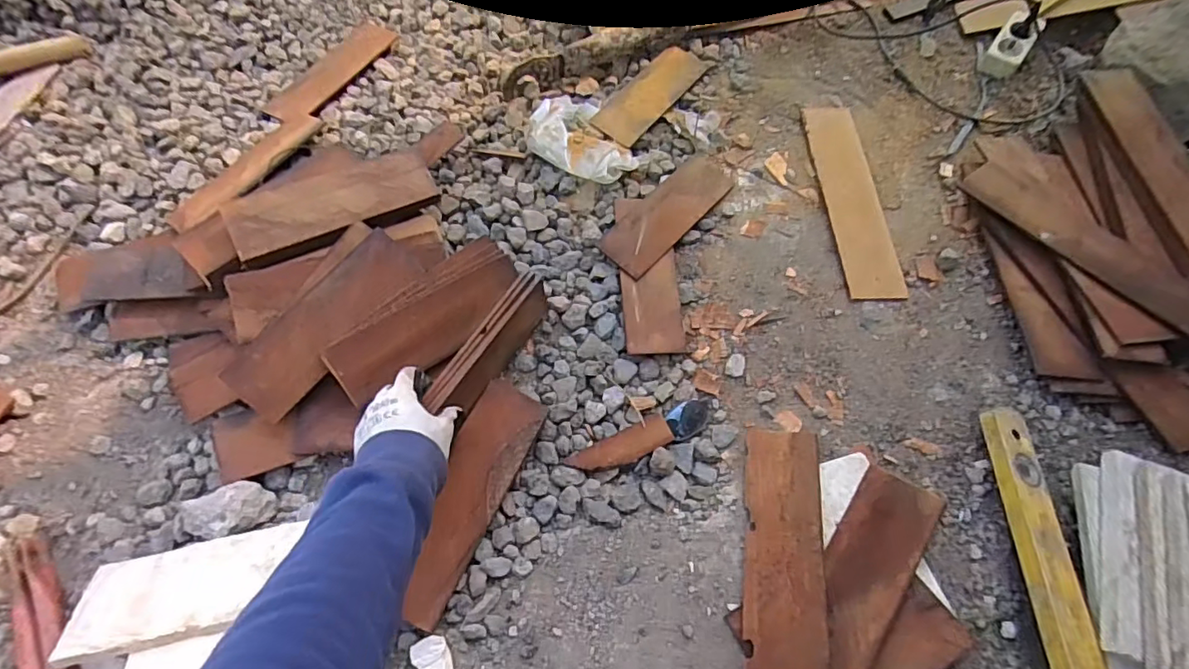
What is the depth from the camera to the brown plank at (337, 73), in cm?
87.0
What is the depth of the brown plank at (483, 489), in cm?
58.7
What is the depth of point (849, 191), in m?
0.810
